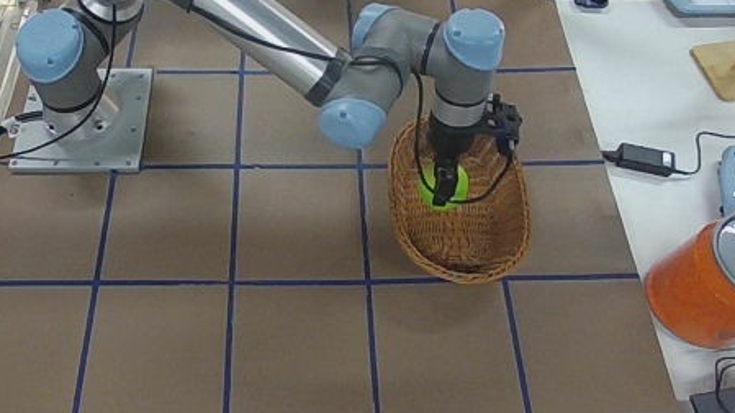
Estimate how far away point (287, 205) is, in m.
1.143
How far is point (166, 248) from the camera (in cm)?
109.9
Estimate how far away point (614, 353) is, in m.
0.997
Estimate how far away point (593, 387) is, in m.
0.972
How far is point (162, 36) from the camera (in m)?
1.350
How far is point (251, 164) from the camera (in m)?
1.186
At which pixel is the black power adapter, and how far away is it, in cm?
(634, 158), 125.4 cm
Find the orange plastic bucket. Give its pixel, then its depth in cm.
(734, 277), 92.0 cm
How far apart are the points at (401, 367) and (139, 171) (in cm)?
61.2
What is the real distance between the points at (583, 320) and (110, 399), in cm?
79.6
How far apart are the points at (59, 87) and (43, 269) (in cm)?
32.4
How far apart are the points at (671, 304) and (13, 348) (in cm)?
112.0
